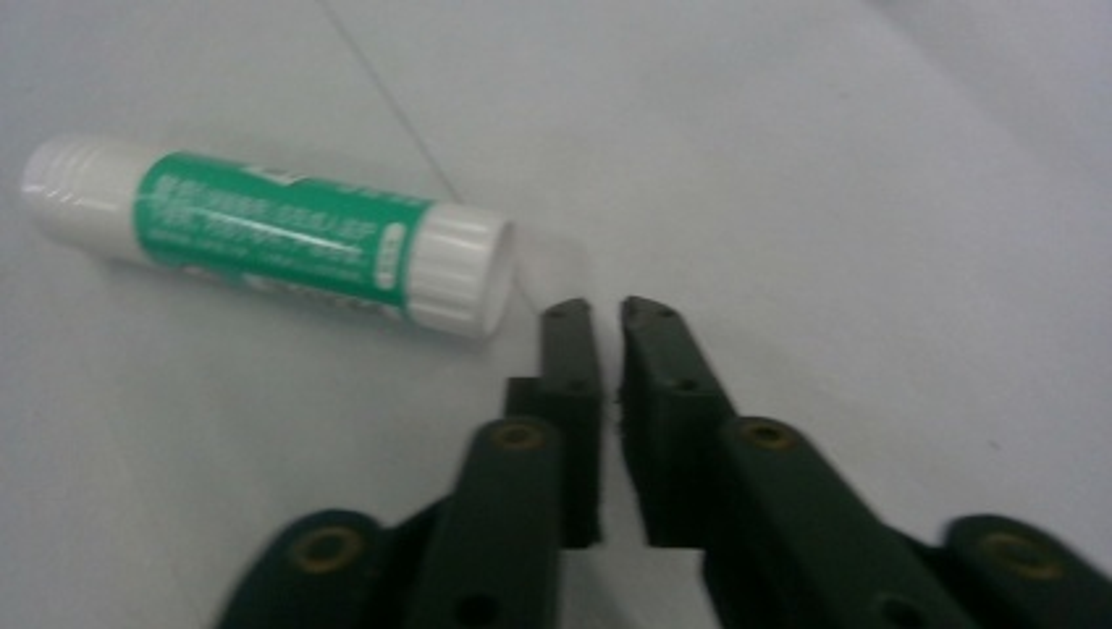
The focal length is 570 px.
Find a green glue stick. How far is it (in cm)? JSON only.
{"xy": [271, 237], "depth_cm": 10.6}
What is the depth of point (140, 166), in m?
0.111
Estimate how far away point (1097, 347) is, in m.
0.115
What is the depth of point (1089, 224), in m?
0.121
